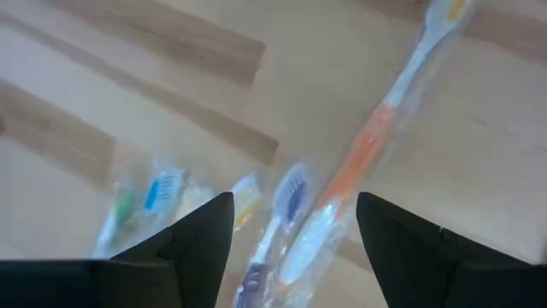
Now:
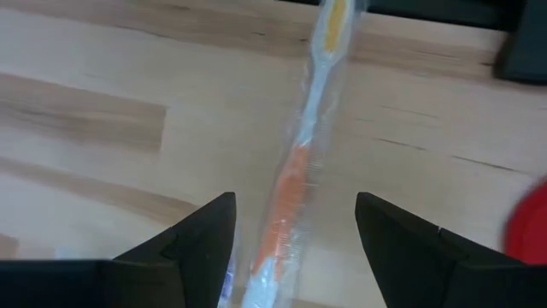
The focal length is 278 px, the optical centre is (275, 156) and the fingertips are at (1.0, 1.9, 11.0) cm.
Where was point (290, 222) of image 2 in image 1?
[361, 173]
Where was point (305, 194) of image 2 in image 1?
[380, 151]
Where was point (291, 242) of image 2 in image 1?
[357, 190]
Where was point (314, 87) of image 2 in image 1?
[418, 53]
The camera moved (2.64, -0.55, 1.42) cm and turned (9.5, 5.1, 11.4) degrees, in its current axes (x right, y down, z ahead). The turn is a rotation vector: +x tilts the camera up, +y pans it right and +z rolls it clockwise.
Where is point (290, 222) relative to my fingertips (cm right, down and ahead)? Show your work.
Same point in image 1: (361, 173)
Lens distortion: small
Without the rotation = (361, 173) rotated by (-9.5, -5.1, -11.4) degrees = (342, 204)
Parallax in x = 342 - 290 = 52 px
Pixels from centre = 342 - 275 = 67 px
Depth = (focal length * move right - pixels from centre * move ahead) / parallax = (278 * 2.64 - 67 * 1.42) / 52 = (733.92 - 95.14) / 52 = 638.78 / 52 = 12.3 cm
Right of the camera = (x - centre x) * depth / focal length = (290 - 275) * 12.3 / 278 = 0.7 cm
Down from the camera = (y - centre y) * depth / focal length = (222 - 156) * 12.3 / 278 = 2.9 cm
From the fingertips = (right, down, depth) - fingertips = (0.7, 2.9, 12.3) - (1.0, 1.9, 11.0) = (-0.3, 1.0, 1.3) cm
Between the fingers? maybe
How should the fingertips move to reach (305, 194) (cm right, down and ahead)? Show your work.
Same point in image 1: (380, 151)
Lens distortion: small
Without the rotation = (380, 151) rotated by (-9.5, -5.1, -11.4) degrees = (355, 179)
Parallax in x = 355 - 305 = 50 px
Pixels from centre = 355 - 275 = 80 px
Depth = (focal length * move right - pixels from centre * move ahead) / parallax = (278 * 2.64 - 80 * 1.42) / 50 = (733.92 - 113.6) / 50 = 620.32 / 50 = 12.4 cm
Right of the camera = (x - centre x) * depth / focal length = (305 - 275) * 12.4 / 278 = 1.3 cm
Down from the camera = (y - centre y) * depth / focal length = (194 - 156) * 12.4 / 278 = 1.7 cm
From the fingertips = (right, down, depth) - fingertips = (1.3, 1.7, 12.4) - (1.0, 1.9, 11.0) = (0.3, -0.2, 1.4) cm
Between the fingers? maybe
